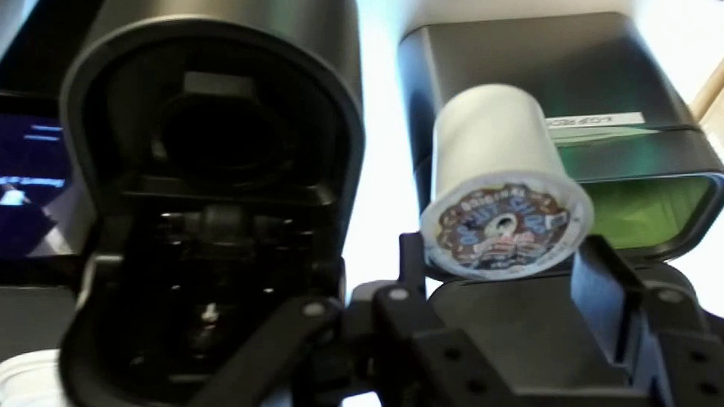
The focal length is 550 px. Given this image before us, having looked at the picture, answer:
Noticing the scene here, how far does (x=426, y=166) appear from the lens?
1.380ft

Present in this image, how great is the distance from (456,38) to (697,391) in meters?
0.450

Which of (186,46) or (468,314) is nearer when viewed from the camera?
(186,46)

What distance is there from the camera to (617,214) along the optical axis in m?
0.474

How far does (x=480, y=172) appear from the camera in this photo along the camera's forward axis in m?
0.141

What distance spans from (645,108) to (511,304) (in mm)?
192

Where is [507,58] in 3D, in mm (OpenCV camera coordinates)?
(127, -126, 473)

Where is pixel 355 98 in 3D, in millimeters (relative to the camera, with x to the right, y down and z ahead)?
(-2, -41, 218)

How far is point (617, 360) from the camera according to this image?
133 millimetres

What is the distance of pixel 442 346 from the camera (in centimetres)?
9.7

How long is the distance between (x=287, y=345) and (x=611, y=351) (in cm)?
8.2

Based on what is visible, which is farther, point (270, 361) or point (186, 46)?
point (186, 46)

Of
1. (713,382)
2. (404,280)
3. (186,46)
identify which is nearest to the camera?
(713,382)

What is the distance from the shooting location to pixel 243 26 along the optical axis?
19.2cm

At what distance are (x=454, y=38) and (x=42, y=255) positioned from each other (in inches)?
14.61

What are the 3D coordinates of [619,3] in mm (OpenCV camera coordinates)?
(239, -186, 499)

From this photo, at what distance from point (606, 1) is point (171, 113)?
0.436 m

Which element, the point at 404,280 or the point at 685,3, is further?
the point at 685,3

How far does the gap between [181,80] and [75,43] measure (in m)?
0.185

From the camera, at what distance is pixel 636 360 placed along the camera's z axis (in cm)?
12.0

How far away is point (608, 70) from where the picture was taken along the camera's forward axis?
45.6 cm

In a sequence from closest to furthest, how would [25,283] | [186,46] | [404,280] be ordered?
[404,280] → [186,46] → [25,283]

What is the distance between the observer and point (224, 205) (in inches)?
10.27
